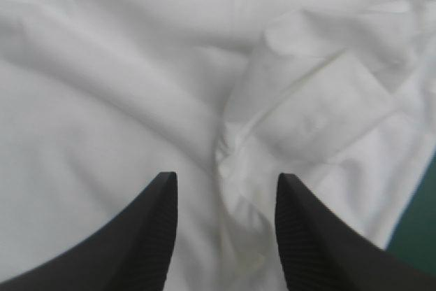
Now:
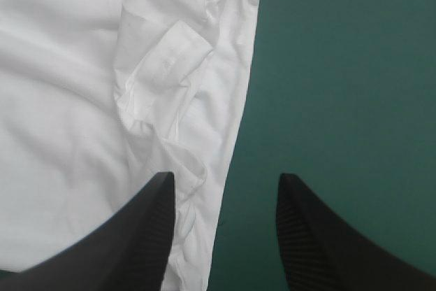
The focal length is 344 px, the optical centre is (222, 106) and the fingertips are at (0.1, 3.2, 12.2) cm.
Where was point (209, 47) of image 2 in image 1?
[389, 108]
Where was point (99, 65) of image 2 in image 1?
[201, 98]
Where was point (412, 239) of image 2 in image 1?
out of view
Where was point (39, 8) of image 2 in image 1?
[126, 4]
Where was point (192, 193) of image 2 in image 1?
out of view
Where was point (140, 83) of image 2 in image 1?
[257, 139]
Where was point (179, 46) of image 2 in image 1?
[340, 100]
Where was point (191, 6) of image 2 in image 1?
[385, 39]
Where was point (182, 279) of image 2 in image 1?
out of view
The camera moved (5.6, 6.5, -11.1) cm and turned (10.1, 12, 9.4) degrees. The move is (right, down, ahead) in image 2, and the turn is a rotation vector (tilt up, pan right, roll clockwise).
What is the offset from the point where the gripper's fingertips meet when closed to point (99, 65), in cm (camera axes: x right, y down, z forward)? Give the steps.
Same point in image 1: (201, 98)
Lens distortion: small
Without the rotation = (201, 98) rotated by (-10.1, -12, -9.4) degrees = (130, 170)
Shift in y = 170 - 65 = 105 px
Pixels from centre = 170 - 106 = 64 px
Depth = (focal length · move down - pixels from centre · move ahead) / shift = (344 · 6.5 - 64 · (-11.1)) / 105 = (2236 - (-710.4)) / 105 = 2946.4 / 105 = 28.1 cm
Right of the camera = (x - centre x) · depth / focal length = (99 - 222) · 28.1 / 344 = -10.0 cm
Down from the camera = (y - centre y) · depth / focal length = (65 - 106) · 28.1 / 344 = -3.3 cm
From the fingertips = (right, down, depth) - fingertips = (-10.0, -3.3, 28.1) - (0.1, 3.2, 12.2) = (-10.1, -6.5, 15.9) cm
If I closed now, would that point be between the fingertips? no
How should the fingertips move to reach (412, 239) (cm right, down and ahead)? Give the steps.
Same point in image 1: out of view, so can't triangulate
Estimated depth ≈ 31.0 cm
Right of the camera ≈ 16.9 cm
Down from the camera ≈ 11.8 cm
From the fingertips = (right, down, depth) - fingertips = (16.9, 11.8, 31.0) - (0.1, 3.2, 12.2) = (16.8, 8.6, 18.8) cm
If I closed now, would that point be between the fingertips? no
